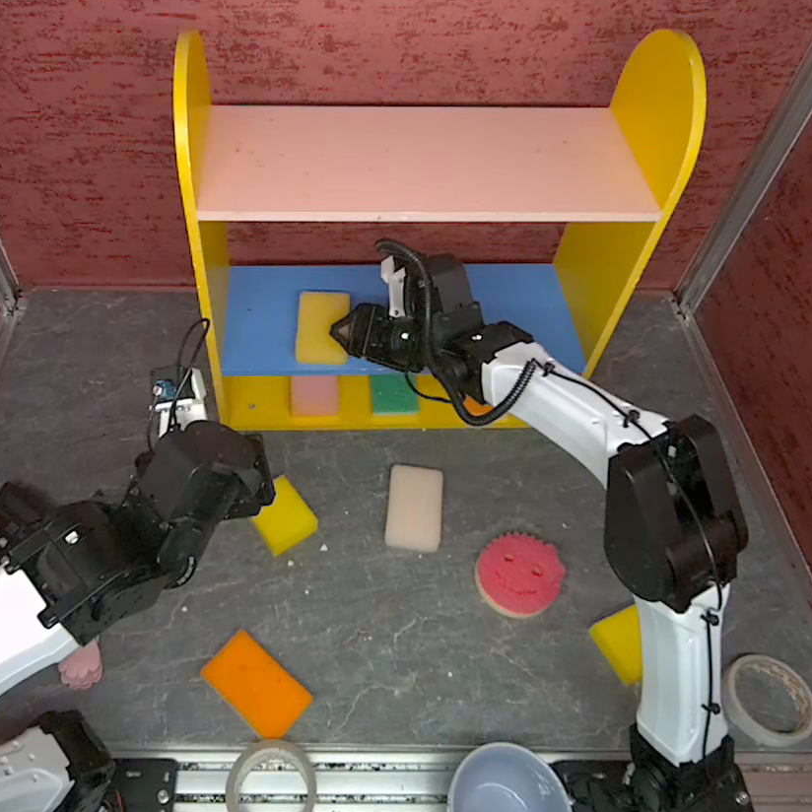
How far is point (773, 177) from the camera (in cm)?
106.3
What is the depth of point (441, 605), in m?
0.90
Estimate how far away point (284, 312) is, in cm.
101.0
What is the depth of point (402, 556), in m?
0.94
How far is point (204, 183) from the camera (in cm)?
78.4
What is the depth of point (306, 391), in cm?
105.8
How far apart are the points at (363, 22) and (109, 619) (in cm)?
76.1
